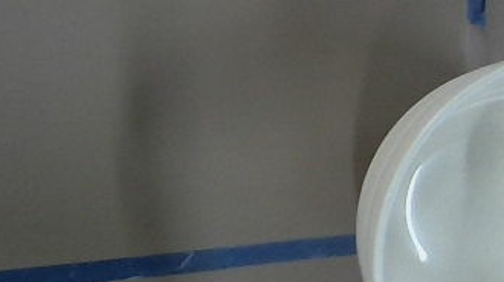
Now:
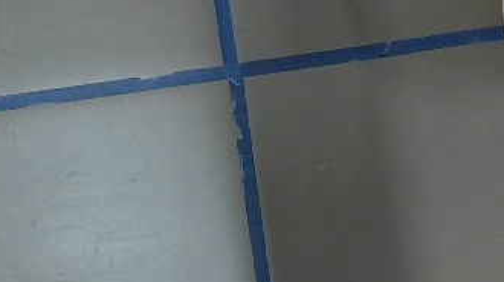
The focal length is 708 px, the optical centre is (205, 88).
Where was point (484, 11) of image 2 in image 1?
[333, 214]
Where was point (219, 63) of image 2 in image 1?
out of view
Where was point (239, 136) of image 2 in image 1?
out of view
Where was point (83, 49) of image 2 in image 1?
out of view
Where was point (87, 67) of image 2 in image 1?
out of view
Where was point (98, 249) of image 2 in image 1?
out of view
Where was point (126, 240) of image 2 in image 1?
out of view
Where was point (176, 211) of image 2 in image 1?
out of view
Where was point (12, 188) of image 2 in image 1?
out of view
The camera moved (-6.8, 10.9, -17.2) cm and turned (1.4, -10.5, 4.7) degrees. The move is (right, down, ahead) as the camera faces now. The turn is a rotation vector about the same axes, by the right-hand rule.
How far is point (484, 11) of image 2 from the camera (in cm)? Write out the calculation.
In image 1: (333, 214)
Lens distortion: small
Corrected for the turn = (333, 214) rotated by (-1.4, 10.5, -4.7) degrees = (486, 222)
Disparity in y = 222 - 11 = 211 px
Pixels from centre = 222 - 88 = 134 px
Depth = (focal length * move down - pixels from centre * move ahead) / disparity = (708 * 10.9 - 134 * (-17.2)) / 211 = (7717.2 - (-2304.8)) / 211 = 10022 / 211 = 47.5 cm
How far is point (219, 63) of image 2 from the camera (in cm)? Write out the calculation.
In image 1: out of view, so can't triangulate
Depth by eye ~ 47.9 cm
